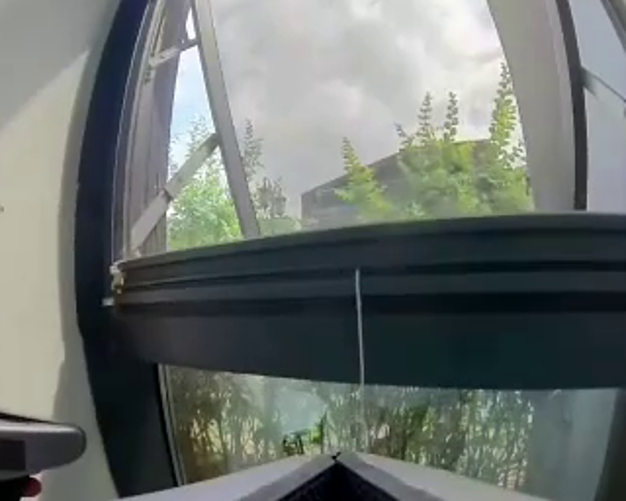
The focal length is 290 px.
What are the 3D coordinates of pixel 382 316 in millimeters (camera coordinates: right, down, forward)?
(55, 51, 227)

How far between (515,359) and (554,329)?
0.04m

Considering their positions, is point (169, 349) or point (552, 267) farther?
point (169, 349)

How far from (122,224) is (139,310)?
0.425 ft

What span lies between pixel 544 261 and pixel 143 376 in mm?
545

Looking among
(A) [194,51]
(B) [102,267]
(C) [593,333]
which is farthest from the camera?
(A) [194,51]

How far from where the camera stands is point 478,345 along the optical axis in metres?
0.20

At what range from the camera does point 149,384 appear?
1.420 ft

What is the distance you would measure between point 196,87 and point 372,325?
60.7 cm

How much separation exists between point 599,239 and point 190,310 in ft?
1.25

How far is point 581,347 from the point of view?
0.532ft

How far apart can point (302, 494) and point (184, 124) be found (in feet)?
2.08

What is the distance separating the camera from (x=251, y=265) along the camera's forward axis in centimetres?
27.6

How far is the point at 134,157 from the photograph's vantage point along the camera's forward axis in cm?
42.3

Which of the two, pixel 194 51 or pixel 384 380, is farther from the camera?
pixel 194 51

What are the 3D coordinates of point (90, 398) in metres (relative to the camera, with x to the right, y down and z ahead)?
(-0.321, 0.193, 0.339)

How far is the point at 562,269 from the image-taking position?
6.82 inches

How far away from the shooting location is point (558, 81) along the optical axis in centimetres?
37.9

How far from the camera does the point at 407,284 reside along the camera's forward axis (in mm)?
215

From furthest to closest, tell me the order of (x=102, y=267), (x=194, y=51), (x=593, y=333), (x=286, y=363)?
(x=194, y=51)
(x=102, y=267)
(x=286, y=363)
(x=593, y=333)

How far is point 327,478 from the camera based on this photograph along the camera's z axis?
0.277 ft

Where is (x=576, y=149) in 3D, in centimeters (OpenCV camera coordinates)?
(40.6, -17.9, 37.2)

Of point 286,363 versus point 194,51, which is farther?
point 194,51
